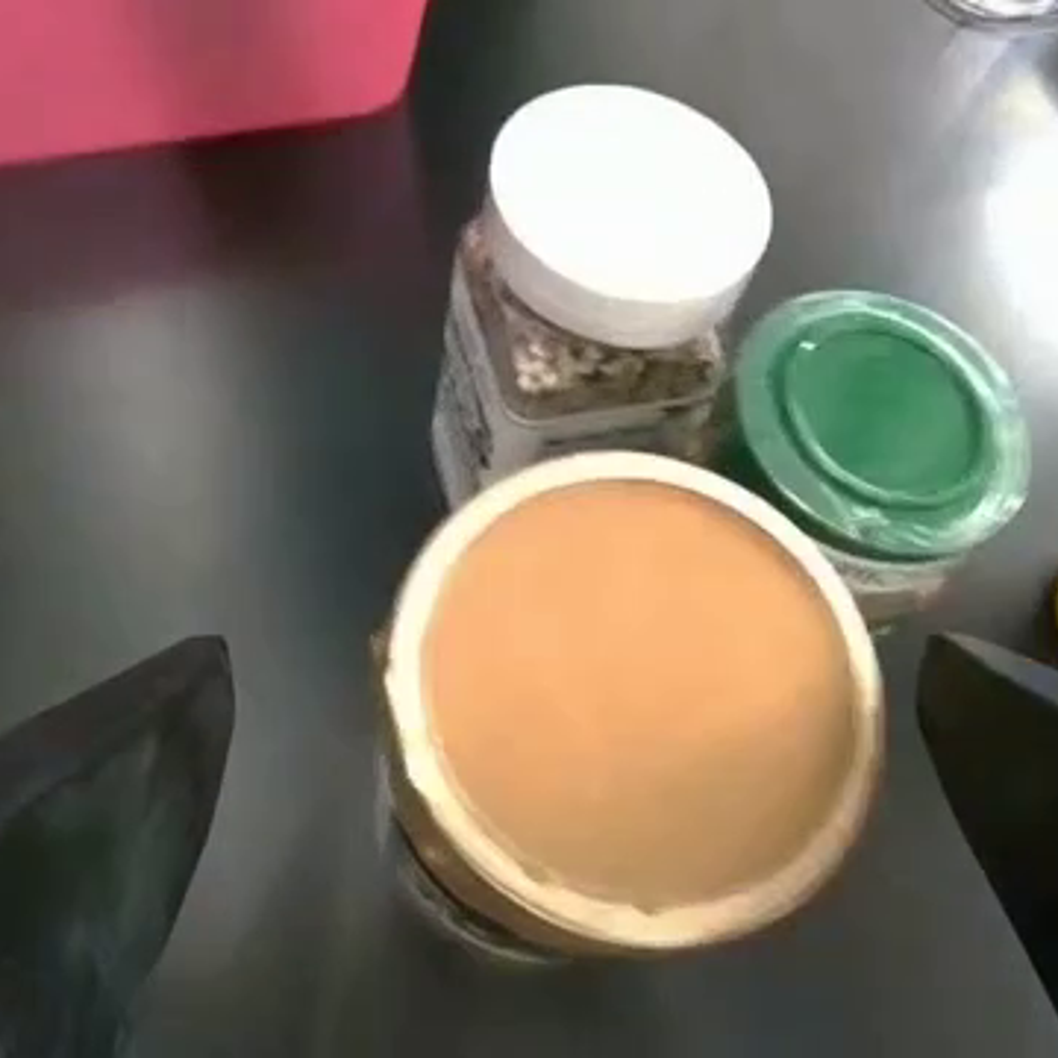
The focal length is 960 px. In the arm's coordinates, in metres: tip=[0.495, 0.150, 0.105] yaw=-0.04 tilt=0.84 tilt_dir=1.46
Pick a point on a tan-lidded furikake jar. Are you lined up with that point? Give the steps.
Tan-lidded furikake jar: at (630, 706)
Going straight down, the gripper lands at: (599, 689)
Error right in the image ≈ 0.004 m
Error up in the image ≈ -0.002 m
Image right, in the arm's axes = (cos(yaw), sin(yaw)) = (cos(-0.04), sin(-0.04)) = (0.999, -0.040)
Image up, in the arm's axes = (-sin(yaw), cos(yaw)) = (0.040, 0.999)
Move = error right · image right + error up · image up = 0.004 · (0.999, -0.040) + (-0.002) · (0.040, 0.999) = (0.004, -0.002) m
New position = tip + move = (0.495, 0.150) + (0.004, -0.002) = (0.499, 0.148) m
Distance to move = √(0.004² + (-0.002)²) = 0.004 m
Lined up (within 0.02 m)? 0.004 < 0.02, so yes
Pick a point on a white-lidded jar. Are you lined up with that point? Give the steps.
White-lidded jar: at (603, 280)
Going straight down, the gripper lands at: (599, 689)
Error right in the image ≈ 0.003 m
Error up in the image ≈ 0.063 m
Image right, in the arm's axes = (cos(yaw), sin(yaw)) = (cos(-0.04), sin(-0.04)) = (0.999, -0.040)
Image up, in the arm's axes = (-sin(yaw), cos(yaw)) = (0.040, 0.999)
Move = error right · image right + error up · image up = 0.003 · (0.999, -0.040) + 0.063 · (0.040, 0.999) = (0.006, 0.063) m
New position = tip + move = (0.495, 0.150) + (0.006, 0.063) = (0.501, 0.213) m
Distance to move = √(0.006² + 0.063²) = 0.063 m
Lined up (within 0.02 m)? 0.063 ≥ 0.02, so no
